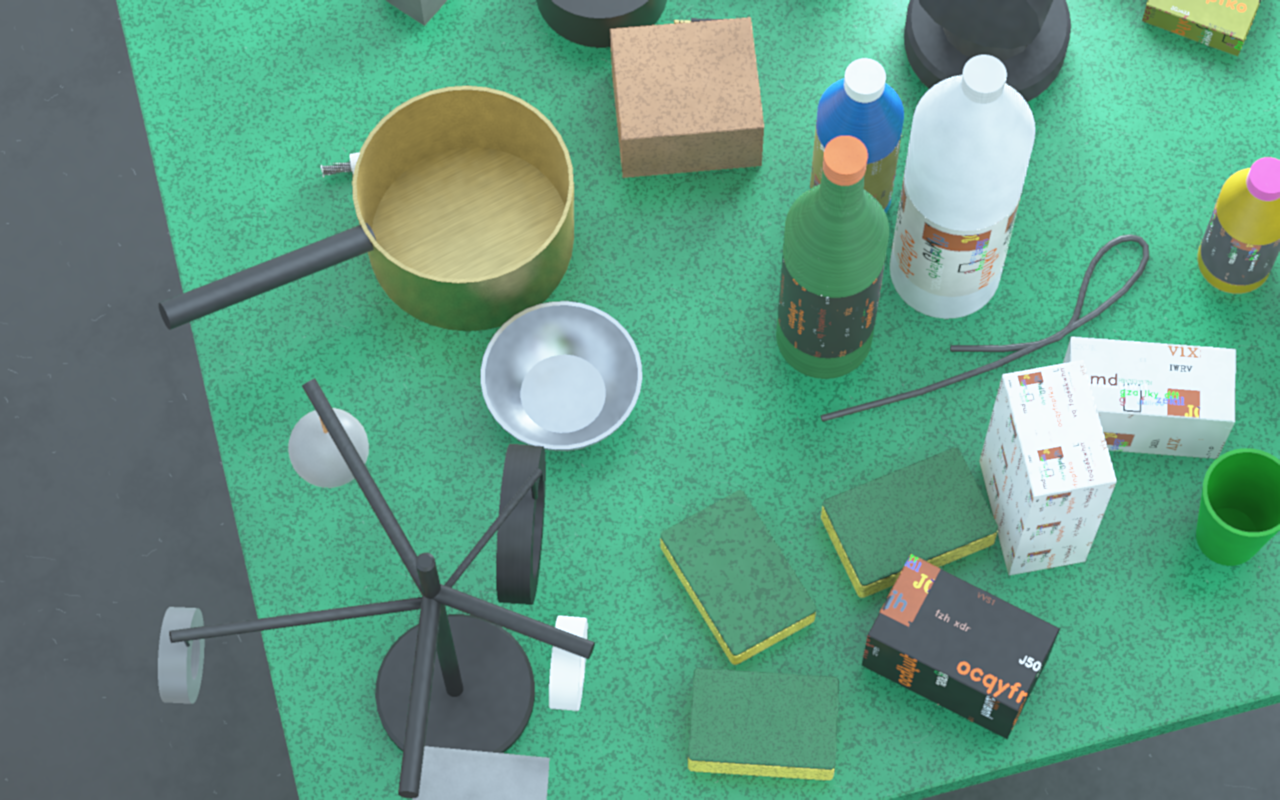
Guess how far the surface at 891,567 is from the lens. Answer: 215 cm
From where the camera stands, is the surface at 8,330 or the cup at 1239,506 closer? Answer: The cup at 1239,506
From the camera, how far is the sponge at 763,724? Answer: 210 cm
